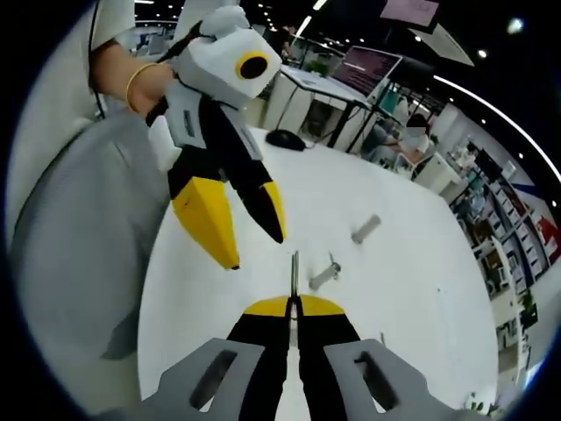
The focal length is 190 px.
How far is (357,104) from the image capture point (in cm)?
51.3

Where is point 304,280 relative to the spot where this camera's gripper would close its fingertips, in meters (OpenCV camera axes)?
(0.017, 0.031, 0.124)

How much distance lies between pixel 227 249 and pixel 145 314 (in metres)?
0.18

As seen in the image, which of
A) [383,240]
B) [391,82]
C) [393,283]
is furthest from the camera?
[391,82]

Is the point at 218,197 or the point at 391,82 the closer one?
the point at 218,197

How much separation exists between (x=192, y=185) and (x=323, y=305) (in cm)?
9.0

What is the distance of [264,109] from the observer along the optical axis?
8.863ft

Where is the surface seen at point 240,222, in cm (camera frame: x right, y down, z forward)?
(-7.5, 1.3, 27.7)

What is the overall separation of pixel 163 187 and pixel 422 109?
20.455ft

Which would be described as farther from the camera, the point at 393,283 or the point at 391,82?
the point at 391,82

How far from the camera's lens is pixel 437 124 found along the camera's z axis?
3615 mm

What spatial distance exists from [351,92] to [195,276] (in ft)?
2.42

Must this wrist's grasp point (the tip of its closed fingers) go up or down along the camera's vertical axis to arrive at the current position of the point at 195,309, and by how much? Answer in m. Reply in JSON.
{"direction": "down", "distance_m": 0.048}

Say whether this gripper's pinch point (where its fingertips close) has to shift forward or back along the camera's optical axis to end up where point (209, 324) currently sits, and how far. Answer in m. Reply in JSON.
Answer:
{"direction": "forward", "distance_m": 0.045}

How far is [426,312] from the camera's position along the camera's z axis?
0.889 feet

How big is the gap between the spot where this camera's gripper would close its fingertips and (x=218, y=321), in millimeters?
117

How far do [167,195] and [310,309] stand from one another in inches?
10.99

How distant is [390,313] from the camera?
9.90 inches

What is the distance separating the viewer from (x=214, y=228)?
0.08 metres

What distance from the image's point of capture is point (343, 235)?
0.33 metres

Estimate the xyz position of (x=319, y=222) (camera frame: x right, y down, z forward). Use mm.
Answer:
(54, 15, 333)

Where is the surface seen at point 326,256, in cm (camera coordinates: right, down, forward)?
(5.9, 6.8, 28.9)

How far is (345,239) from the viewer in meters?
0.33

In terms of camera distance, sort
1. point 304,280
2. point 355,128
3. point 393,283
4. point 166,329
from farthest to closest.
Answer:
point 355,128 > point 393,283 > point 304,280 > point 166,329

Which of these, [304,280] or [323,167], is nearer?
[304,280]

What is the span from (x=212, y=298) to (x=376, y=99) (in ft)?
6.50

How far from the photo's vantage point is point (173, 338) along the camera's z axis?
0.461 feet
